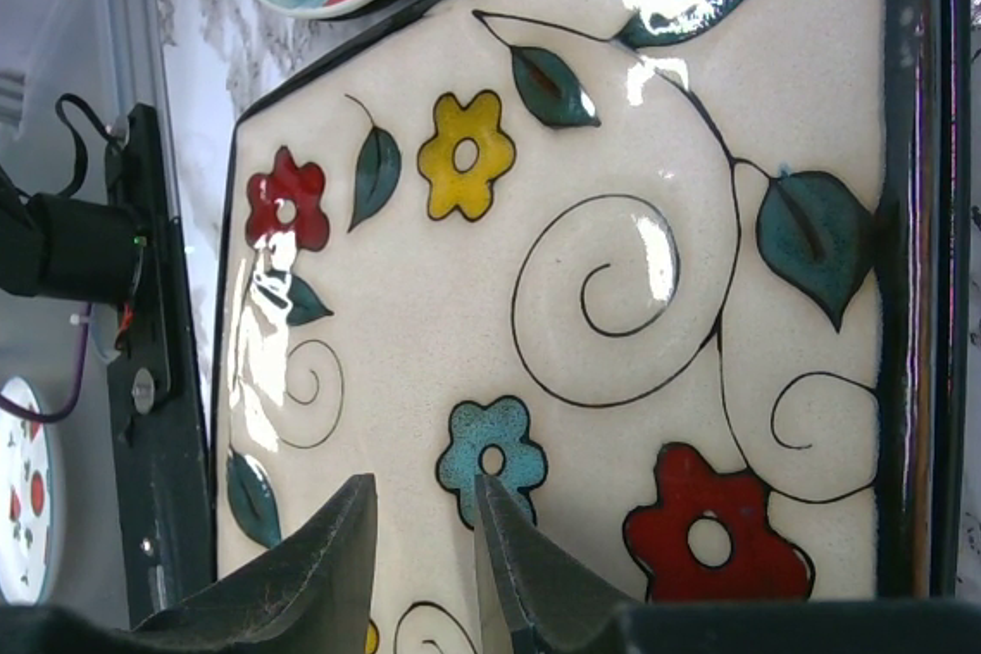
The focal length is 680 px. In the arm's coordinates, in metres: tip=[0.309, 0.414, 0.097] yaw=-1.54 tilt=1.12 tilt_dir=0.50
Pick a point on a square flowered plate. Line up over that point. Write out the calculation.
Square flowered plate: at (609, 247)
Going straight down, the gripper lands at: (496, 485)
Error right in the image ~ 0.034 m
Error up in the image ~ 0.053 m
Image right, in the arm's axes = (cos(yaw), sin(yaw)) = (cos(-1.54), sin(-1.54)) = (0.031, -1.000)
Image up, in the arm's axes = (-sin(yaw), cos(yaw)) = (1.000, 0.031)
Move = error right * image right + error up * image up = 0.034 * (0.031, -1.000) + 0.053 * (1.000, 0.031) = (0.054, -0.032) m
Goal = tip + move = (0.309, 0.414) + (0.054, -0.032) = (0.363, 0.382) m
Distance to move = sqrt(0.054**2 + (-0.032)**2) = 0.063 m
Lined up before moving (within 0.02 m)? 0.063 >= 0.02, so no
